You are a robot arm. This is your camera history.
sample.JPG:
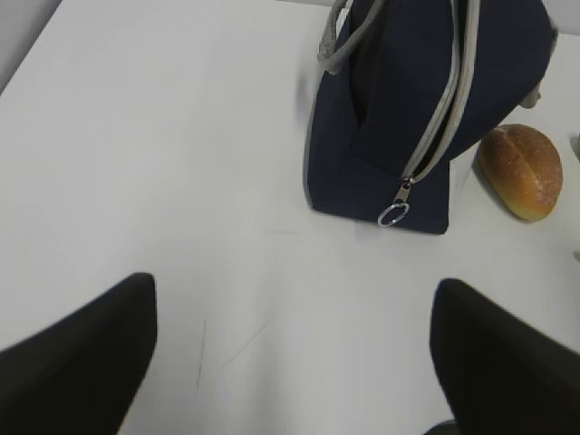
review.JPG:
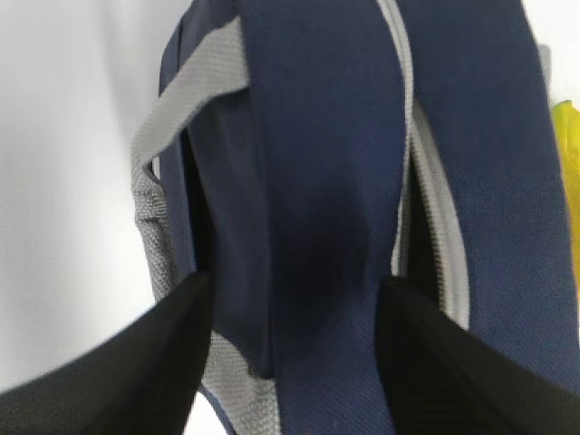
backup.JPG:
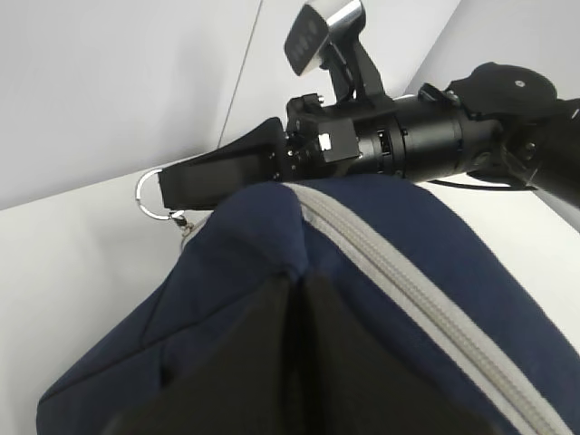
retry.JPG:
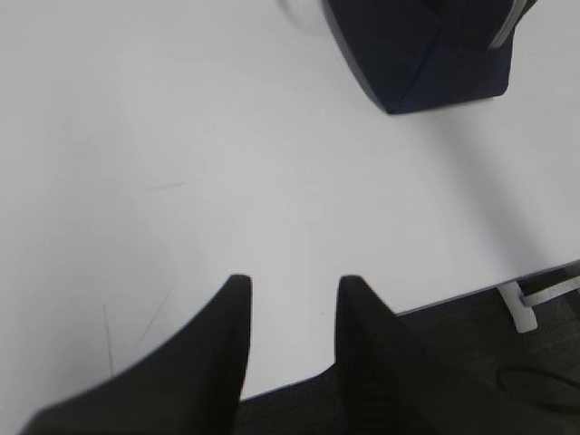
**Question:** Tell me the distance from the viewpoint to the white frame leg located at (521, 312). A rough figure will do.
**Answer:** Roughly 1.16 m

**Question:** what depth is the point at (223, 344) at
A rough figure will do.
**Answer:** Roughly 0.08 m

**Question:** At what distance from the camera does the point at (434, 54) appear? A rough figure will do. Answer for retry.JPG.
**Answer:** Roughly 0.43 m

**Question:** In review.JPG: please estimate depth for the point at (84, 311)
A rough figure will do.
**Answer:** Roughly 0.32 m

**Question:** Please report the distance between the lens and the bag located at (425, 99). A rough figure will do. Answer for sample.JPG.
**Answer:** Roughly 0.30 m

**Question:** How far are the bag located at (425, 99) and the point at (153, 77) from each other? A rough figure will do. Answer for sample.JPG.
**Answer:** Roughly 0.35 m

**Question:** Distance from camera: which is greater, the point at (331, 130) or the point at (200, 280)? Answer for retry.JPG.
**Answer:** The point at (331, 130)

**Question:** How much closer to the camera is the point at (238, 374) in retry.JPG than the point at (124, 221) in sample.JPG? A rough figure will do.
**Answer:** 0.31 m

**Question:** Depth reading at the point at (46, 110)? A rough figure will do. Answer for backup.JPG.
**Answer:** Roughly 0.33 m

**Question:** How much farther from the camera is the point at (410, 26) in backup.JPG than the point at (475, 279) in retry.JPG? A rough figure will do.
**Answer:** 0.27 m

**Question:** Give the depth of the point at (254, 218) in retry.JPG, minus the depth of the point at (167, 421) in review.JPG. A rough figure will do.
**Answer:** 0.29 m

